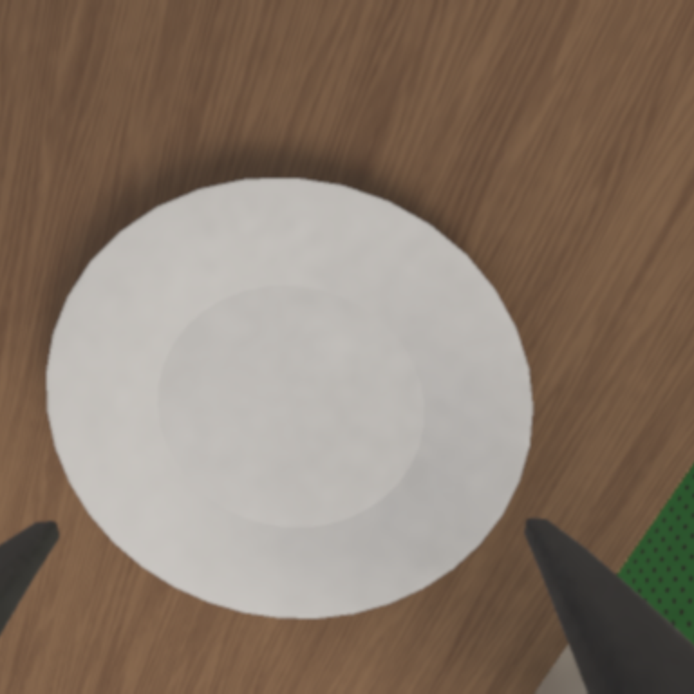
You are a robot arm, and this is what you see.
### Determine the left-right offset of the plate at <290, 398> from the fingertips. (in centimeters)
Left 2.0cm.

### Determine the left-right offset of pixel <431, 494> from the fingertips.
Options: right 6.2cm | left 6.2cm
right 6.2cm

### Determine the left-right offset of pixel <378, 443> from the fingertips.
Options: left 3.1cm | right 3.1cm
right 3.1cm

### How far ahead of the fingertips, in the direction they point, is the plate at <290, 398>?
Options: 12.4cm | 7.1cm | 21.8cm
21.8cm

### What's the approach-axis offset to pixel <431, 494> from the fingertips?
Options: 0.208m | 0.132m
0.208m

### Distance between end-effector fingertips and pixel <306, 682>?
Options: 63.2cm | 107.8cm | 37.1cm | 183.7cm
37.1cm

